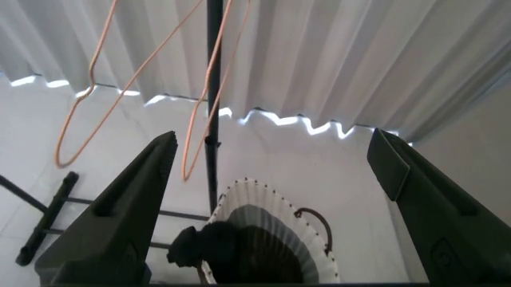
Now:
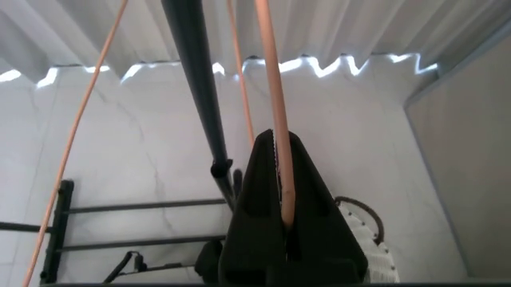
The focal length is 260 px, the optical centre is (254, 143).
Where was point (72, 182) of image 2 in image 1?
[77, 175]
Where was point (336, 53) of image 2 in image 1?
[327, 118]
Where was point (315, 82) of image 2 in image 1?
[306, 138]
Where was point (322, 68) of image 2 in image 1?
[313, 127]
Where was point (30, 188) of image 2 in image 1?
[40, 173]
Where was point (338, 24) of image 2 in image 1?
[328, 92]
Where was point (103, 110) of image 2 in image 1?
[123, 124]
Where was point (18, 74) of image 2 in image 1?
[66, 84]
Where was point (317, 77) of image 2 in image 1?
[308, 134]
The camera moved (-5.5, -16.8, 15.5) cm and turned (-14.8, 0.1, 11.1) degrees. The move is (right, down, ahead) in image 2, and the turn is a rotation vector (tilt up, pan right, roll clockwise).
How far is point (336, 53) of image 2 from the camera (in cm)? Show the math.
Match in image 1: (327, 118)
Lens distortion: small
Corrected for the turn = (327, 118) rotated by (14.8, -0.1, -11.1) degrees = (318, 32)
Shift in y = 32 − 53 = -21 px
Pixels from centre = 32 − 143 = -111 px
Depth = (focal length × move down − pixels from centre × move ahead) / shift = (260 × (-16.8) − (-111) × 15.5) / (-21) = (-4368 − (-1720.5)) / (-21) = -2647.5 / (-21) = 126.1 cm
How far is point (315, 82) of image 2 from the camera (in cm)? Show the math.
Match in image 1: (306, 138)
Lens distortion: small
Corrected for the turn = (306, 138) rotated by (14.8, -0.1, -11.1) degrees = (299, 59)
Shift in y = 59 − 82 = -23 px
Pixels from centre = 59 − 143 = -84 px
Depth = (focal length × move down − pixels from centre × move ahead) / shift = (260 × (-16.8) − (-84) × 15.5) / (-23) = (-4368 − (-1302)) / (-23) = -3066 / (-23) = 133.3 cm
